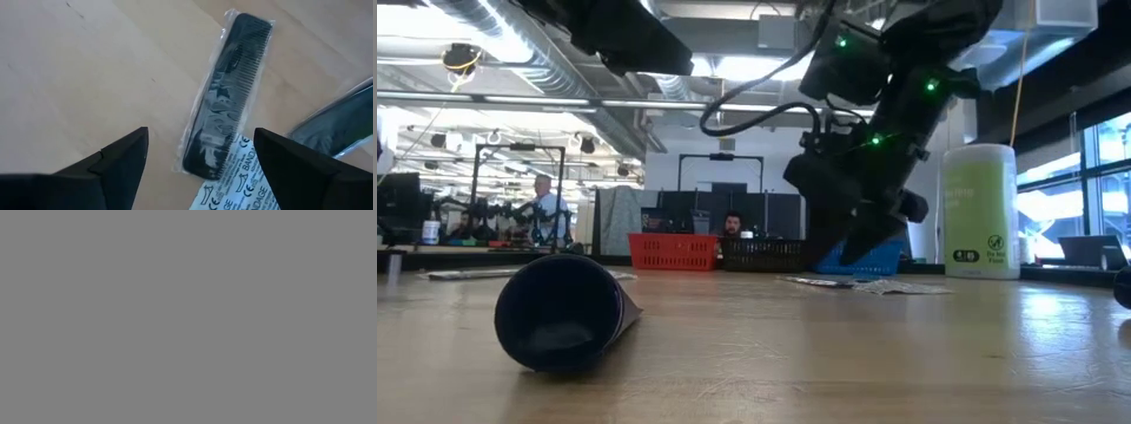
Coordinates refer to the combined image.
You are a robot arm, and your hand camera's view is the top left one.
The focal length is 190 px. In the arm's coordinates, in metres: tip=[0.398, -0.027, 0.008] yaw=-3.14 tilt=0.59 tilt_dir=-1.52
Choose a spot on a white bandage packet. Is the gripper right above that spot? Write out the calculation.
White bandage packet: pixel (236, 181)
Spot straight below the gripper: (201, 138)
Offset right in the image ≈ 0.023 m
Offset up in the image ≈ -0.028 m
Image right, in the arm's axes = (cos(yaw), sin(yaw)) = (cos(-3.14), sin(-3.14)) = (-1.000, -0.002)
Image up, in the arm's axes = (-sin(yaw), cos(yaw)) = (0.002, -1.000)
Move = offset right · image right + offset up · image up = 0.023 · (-1.000, -0.002) + (-0.028) · (0.002, -1.000) = (-0.023, 0.028) m
New position = tip + move = (0.398, -0.027) + (-0.023, 0.028) = (0.375, 0.001) m
Distance to move = √((-0.023)² + 0.028²) = 0.036 m
Lined up (within 0.02 m)? 0.036 ≥ 0.02, so no
